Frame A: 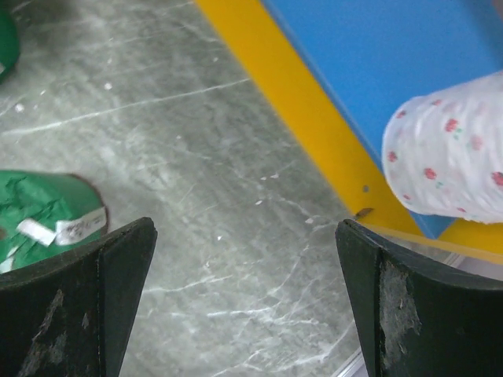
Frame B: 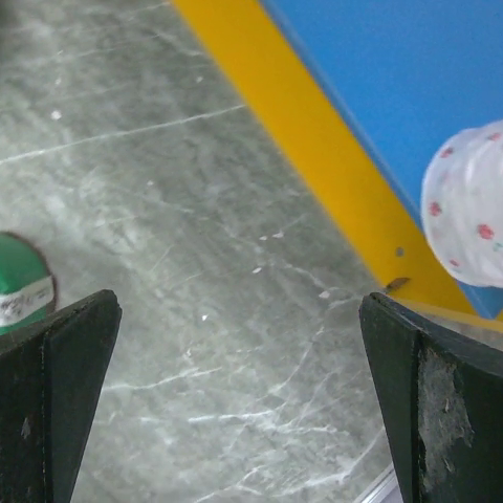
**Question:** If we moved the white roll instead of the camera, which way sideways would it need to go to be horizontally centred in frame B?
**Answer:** left

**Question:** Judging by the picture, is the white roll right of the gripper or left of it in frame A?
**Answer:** right

